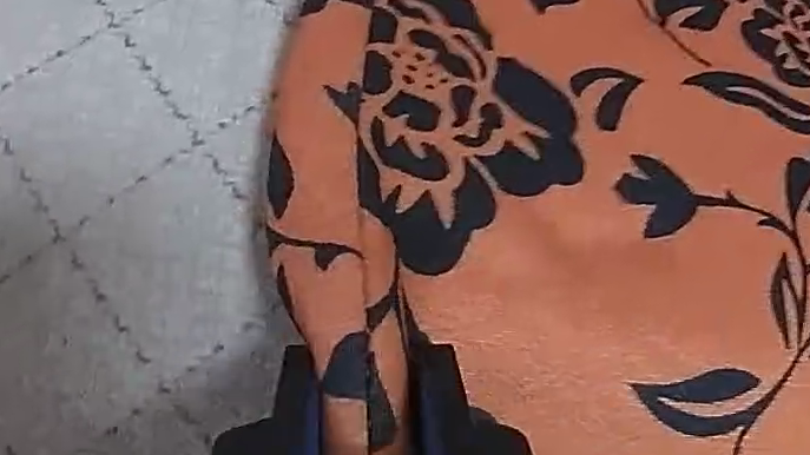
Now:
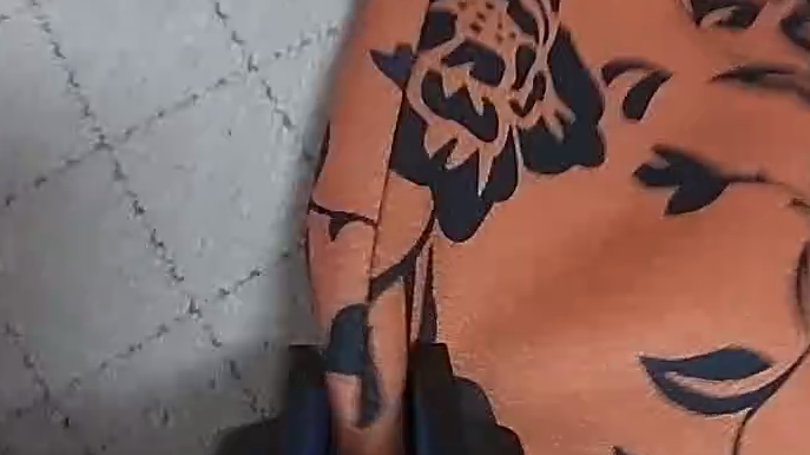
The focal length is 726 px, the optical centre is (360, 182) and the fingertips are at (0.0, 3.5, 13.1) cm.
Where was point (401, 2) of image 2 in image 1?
[347, 38]
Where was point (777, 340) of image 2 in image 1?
[762, 358]
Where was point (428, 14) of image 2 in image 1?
[369, 56]
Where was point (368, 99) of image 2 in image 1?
[328, 136]
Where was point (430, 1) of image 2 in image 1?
[369, 43]
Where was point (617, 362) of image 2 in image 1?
[611, 391]
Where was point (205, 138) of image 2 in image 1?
[157, 220]
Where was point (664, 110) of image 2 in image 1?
[637, 117]
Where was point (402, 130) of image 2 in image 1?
[362, 168]
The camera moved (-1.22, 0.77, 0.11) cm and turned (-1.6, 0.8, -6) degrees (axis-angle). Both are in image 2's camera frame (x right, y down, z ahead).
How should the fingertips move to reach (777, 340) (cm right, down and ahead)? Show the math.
Same point in image 1: (762, 358)
Lens distortion: too large to triangulate
Depth by eye ≈ 14.9 cm
Right of the camera ≈ 9.9 cm
Down from the camera ≈ 3.8 cm
Offset = (right, down, depth) - fingertips = (9.9, 3.8, 14.9) - (0.0, 3.5, 13.1) = (9.9, 0.3, 1.8) cm
Between the fingers? no
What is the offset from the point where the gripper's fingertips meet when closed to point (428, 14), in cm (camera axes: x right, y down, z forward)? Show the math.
Same point in image 1: (369, 56)
Lens distortion: small
Without the rotation = (369, 56) rotated by (1.6, -0.8, 6) degrees = (373, 36)
Parallax in x = 373 - 428 = -55 px
Pixels from centre = 373 - 360 = 13 px
Depth = (focal length × move right - pixels from centre × move ahead) / parallax = (726 × (-1.22) - 13 × 0.11) / (-55) = (-885.72 - 1.43) / (-55) = -887.15 / (-55) = 16.1 cm
Right of the camera = (x - centre x) × depth / focal length = (428 - 360) × 16.1 / 726 = 1.5 cm
Down from the camera = (y - centre y) × depth / focal length = (14 - 182) × 16.1 / 726 = -3.7 cm
Offset = (right, down, depth) - fingertips = (1.5, -3.7, 16.1) - (0.0, 3.5, 13.1) = (1.5, -7.2, 3.0) cm
Between the fingers? no
